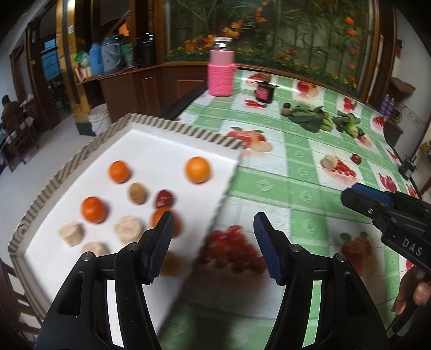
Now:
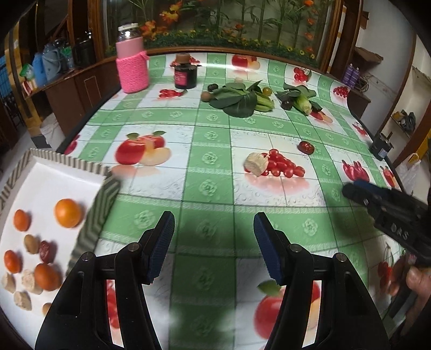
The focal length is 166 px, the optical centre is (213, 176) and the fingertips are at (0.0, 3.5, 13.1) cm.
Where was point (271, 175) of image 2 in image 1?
[337, 172]
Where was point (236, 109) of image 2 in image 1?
[308, 126]
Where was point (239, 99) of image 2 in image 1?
[311, 118]
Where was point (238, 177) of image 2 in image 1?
[318, 169]
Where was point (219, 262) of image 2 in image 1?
[317, 217]
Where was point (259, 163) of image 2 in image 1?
[333, 160]
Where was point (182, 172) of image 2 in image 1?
[284, 160]
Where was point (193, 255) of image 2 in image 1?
[301, 210]
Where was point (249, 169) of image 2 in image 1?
[324, 165]
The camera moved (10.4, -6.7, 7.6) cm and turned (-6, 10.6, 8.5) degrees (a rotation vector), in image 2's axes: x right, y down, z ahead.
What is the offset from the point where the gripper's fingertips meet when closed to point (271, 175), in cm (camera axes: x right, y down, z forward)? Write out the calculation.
Same point in image 1: (337, 172)
Lens distortion: too large to triangulate
Estimated depth ≈ 21.8 cm
Right of the camera ≈ 7.9 cm
Down from the camera ≈ -0.1 cm
Offset = (right, down, depth) − fingertips = (7.9, -0.1, 21.8) − (0.0, 3.5, 13.1) = (7.9, -3.6, 8.7) cm
If I closed now, would that point be between the fingertips? no
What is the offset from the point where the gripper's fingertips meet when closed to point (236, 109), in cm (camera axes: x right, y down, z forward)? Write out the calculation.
Same point in image 1: (308, 126)
Lens distortion: too large to triangulate
Estimated depth ≈ 30.0 cm
Right of the camera ≈ 4.4 cm
Down from the camera ≈ -12.7 cm
Offset = (right, down, depth) − fingertips = (4.4, -12.7, 30.0) − (0.0, 3.5, 13.1) = (4.4, -16.2, 16.9) cm
If I closed now, would that point be between the fingertips? no
